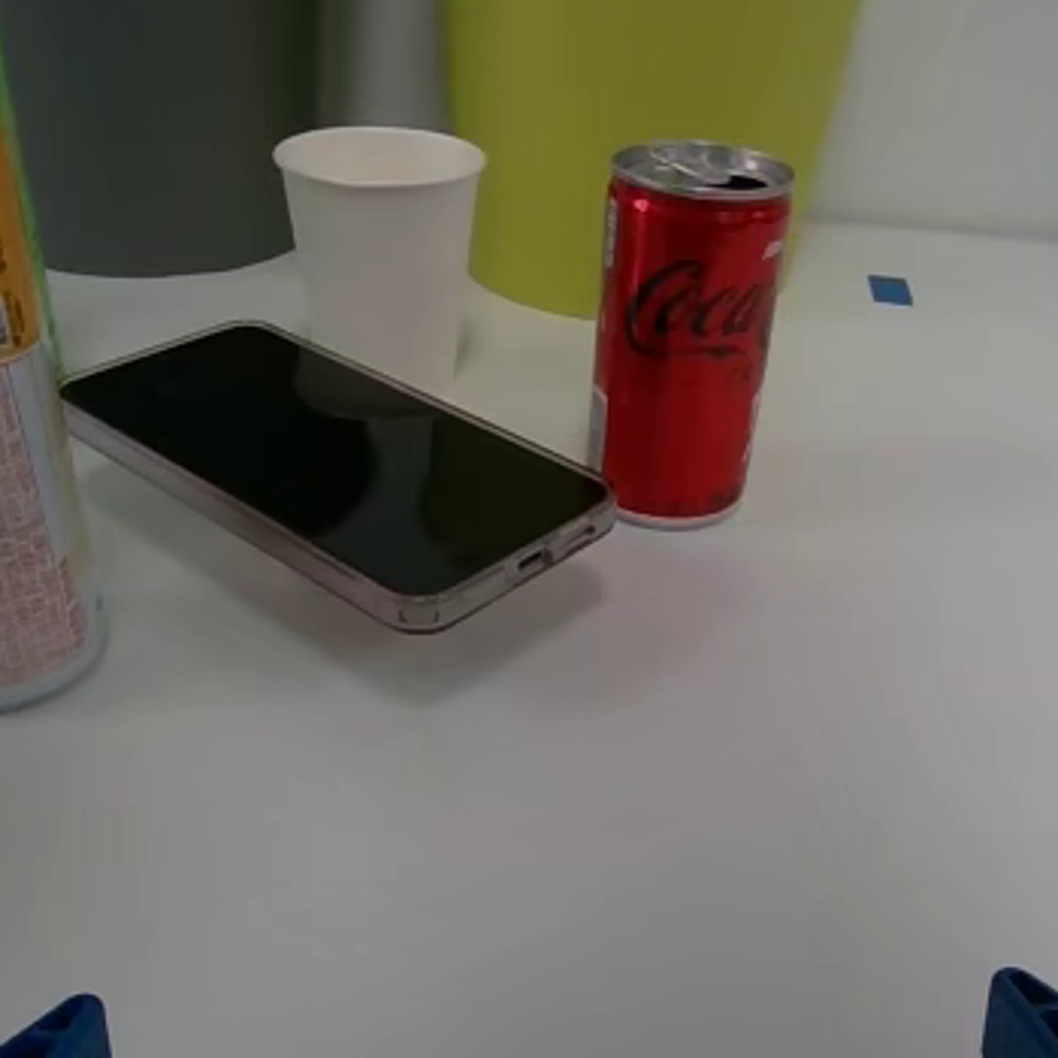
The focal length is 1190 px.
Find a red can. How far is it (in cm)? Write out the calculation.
Pixel: (693, 334)
Endpoints: (664, 523), (707, 144)
Apparent size = √((707 - 664)² + (523 - 144)²) = 381 px
Physical size ≈ 11.1 cm
Distance from the camera = focal length · physical size / apparent size = 1190 · 11.1 / 381 = 34.7 cm
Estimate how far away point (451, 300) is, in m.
0.426
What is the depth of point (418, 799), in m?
0.274
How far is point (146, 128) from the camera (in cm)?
48.1
